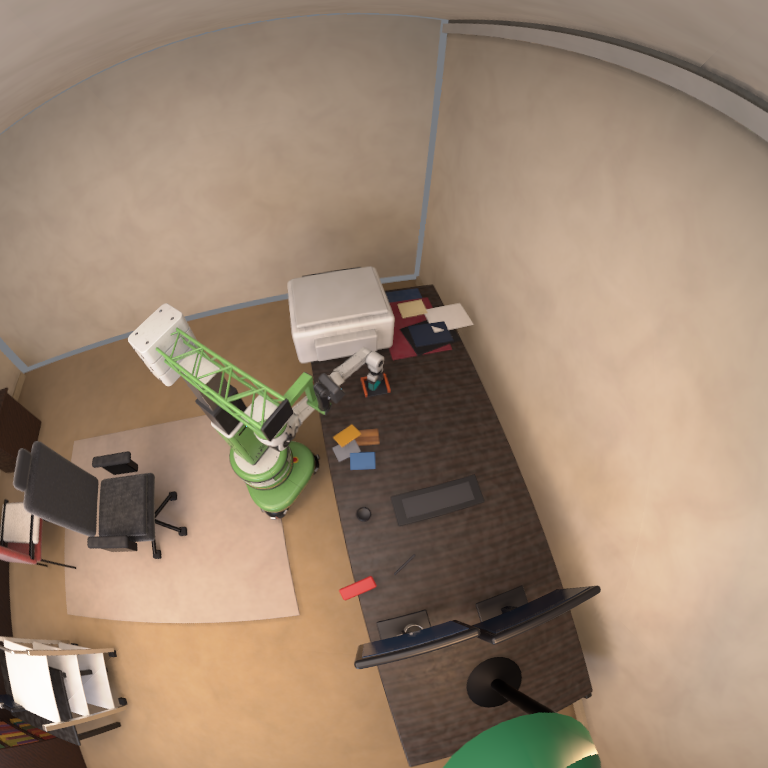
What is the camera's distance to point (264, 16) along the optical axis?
1.075 m

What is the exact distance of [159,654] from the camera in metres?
1.583

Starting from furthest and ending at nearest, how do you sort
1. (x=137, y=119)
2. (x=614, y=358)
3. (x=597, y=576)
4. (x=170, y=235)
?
1. (x=170, y=235)
2. (x=137, y=119)
3. (x=597, y=576)
4. (x=614, y=358)

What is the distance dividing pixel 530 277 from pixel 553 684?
216.8 centimetres

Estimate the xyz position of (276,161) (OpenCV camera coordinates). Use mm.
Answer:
(-879, -1818, 2316)

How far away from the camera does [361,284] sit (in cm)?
205.8

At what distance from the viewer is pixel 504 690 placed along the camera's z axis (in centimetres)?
96.7

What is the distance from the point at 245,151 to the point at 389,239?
1.670m

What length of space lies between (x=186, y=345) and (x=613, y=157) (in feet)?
6.533

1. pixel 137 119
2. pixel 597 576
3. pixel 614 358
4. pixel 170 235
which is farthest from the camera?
pixel 170 235

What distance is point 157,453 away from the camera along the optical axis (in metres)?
2.461

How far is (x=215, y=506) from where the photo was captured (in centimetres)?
227.0

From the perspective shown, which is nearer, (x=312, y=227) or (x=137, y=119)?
(x=137, y=119)

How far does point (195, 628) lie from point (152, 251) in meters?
3.218

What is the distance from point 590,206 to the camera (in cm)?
114.0

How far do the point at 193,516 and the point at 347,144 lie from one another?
3.192 m

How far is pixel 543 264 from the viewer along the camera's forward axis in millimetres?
1581

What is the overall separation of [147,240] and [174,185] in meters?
0.628

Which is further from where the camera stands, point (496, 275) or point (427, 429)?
point (496, 275)

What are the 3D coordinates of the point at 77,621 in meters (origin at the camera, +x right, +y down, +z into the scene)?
(-2.562, 1.985, 1.548)

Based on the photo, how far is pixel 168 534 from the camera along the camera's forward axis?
2.106 m

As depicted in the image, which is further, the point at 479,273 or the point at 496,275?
the point at 479,273

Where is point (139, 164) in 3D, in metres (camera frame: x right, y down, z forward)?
(-1.972, -1.770, 1.881)
